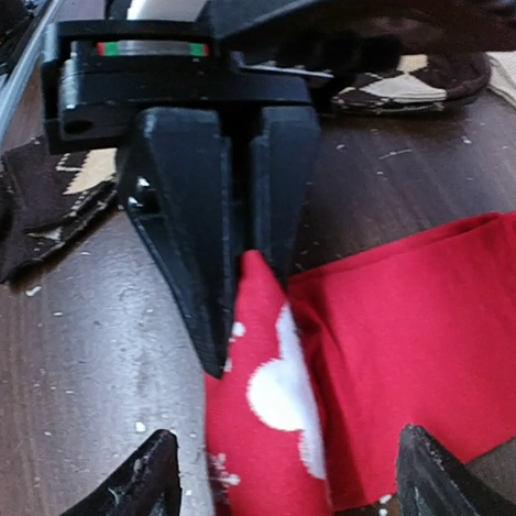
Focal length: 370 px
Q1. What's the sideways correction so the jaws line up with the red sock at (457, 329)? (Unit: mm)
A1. Right 63 millimeters

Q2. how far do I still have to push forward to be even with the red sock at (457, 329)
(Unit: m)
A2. 0.040 meters

